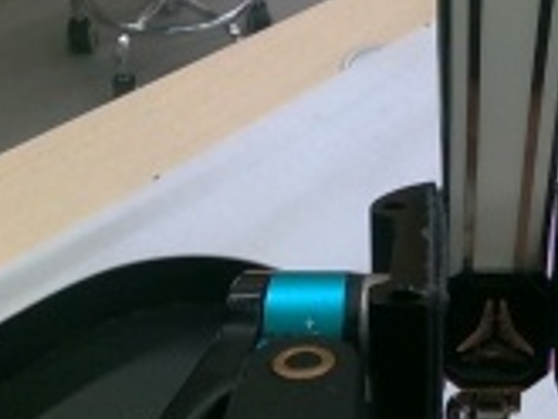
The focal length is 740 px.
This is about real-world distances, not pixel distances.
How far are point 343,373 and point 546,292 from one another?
0.034m

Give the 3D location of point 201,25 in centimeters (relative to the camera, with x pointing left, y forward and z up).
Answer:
(13.9, 143.6, 34.6)

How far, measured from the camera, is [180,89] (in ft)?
1.464

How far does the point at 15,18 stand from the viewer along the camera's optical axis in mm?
1677

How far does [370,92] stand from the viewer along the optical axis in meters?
0.409

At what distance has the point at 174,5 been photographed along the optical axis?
1.518 m

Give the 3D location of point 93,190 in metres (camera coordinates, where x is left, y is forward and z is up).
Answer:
(0.089, 0.389, 0.009)

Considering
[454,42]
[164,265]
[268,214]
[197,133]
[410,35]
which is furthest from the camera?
[410,35]

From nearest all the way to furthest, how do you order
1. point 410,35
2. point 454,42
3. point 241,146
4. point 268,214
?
1. point 454,42
2. point 268,214
3. point 241,146
4. point 410,35

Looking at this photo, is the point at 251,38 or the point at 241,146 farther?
the point at 251,38

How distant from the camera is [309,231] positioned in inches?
13.36

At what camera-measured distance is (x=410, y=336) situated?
2.95 inches

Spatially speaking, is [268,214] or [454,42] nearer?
[454,42]

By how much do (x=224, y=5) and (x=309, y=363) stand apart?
5.083 feet

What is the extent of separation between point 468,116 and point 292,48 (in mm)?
399

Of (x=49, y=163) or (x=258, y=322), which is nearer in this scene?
(x=258, y=322)

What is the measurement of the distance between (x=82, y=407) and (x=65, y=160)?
0.161 meters

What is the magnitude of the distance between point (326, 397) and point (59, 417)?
238 millimetres

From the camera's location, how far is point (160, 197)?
1.170 feet

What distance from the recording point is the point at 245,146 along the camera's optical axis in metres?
0.380

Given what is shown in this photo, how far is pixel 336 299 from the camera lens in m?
0.082

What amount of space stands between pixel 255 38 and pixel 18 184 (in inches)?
6.75

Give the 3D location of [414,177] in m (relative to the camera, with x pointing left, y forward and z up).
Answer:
(-0.068, 0.361, 0.016)
